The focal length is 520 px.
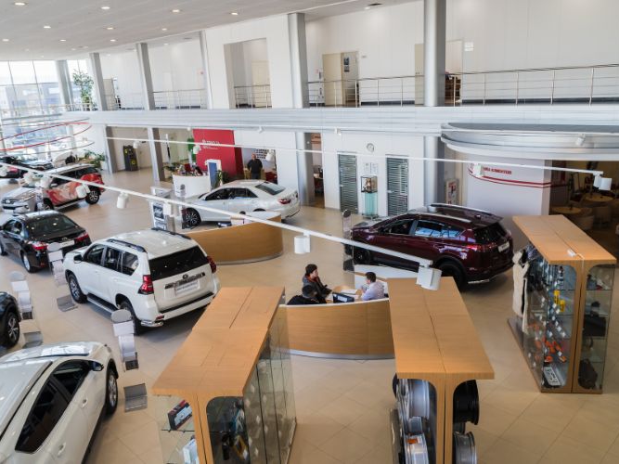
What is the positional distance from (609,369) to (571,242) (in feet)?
6.50

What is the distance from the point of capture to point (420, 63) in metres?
15.9

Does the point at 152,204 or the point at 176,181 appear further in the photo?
the point at 176,181

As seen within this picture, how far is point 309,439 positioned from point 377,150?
1106 centimetres

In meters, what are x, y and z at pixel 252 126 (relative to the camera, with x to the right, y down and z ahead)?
(-1.91, -3.55, 17.53)

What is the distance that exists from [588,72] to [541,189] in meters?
3.35

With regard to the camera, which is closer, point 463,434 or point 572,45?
point 463,434

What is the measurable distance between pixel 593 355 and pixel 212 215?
11.7 meters

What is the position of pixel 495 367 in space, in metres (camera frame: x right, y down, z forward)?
(2.68, 1.97, 7.62)

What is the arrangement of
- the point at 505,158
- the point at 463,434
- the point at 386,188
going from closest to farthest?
the point at 463,434 → the point at 505,158 → the point at 386,188

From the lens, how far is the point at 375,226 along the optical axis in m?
11.6

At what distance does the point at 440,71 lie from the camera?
1320cm

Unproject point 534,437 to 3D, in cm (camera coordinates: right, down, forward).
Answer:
(261, 239, 613)

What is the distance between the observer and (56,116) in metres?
30.6

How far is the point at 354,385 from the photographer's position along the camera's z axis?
23.9ft

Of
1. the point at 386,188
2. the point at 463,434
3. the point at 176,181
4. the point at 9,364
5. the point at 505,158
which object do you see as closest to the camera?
the point at 463,434

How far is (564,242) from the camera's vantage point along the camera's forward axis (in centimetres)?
708

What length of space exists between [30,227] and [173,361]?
32.9 ft

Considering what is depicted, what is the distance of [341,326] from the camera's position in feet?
25.7

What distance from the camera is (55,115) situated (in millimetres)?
30093

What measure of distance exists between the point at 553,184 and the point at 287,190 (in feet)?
23.8

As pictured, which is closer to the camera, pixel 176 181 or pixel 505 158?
pixel 505 158

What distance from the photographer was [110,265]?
9.38 m
